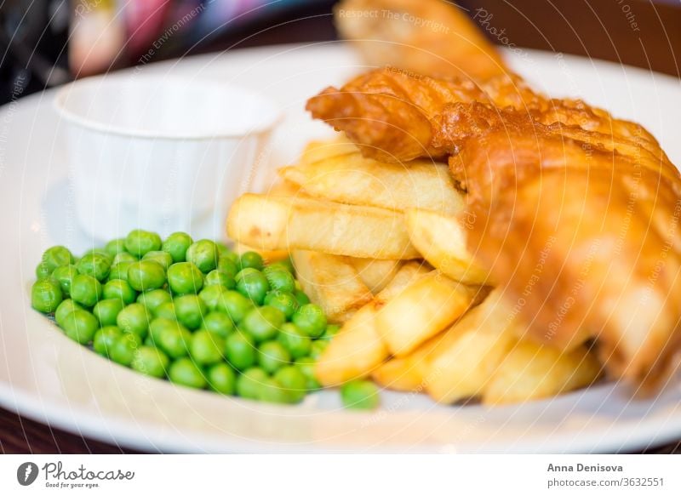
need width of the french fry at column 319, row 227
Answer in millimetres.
14 millimetres
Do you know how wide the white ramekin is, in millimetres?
63 millimetres
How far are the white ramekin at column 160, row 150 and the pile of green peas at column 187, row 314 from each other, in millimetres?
58 millimetres
